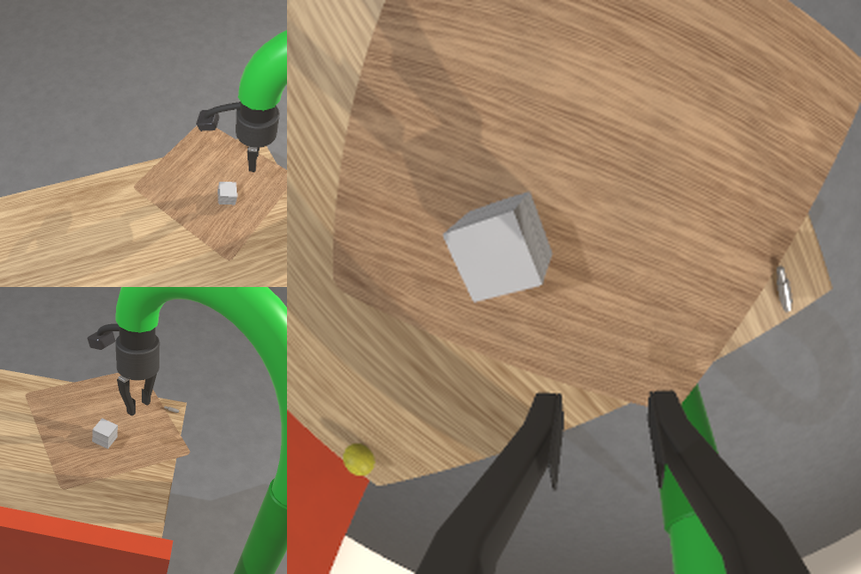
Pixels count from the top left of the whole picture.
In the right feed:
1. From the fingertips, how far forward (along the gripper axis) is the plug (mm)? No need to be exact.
83 millimetres.
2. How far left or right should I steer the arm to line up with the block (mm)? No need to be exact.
Left: 49 millimetres.
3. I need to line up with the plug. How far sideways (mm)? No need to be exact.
Right: 118 millimetres.
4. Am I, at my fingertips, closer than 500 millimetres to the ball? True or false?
True.
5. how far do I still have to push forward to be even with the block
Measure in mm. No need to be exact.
47 millimetres.
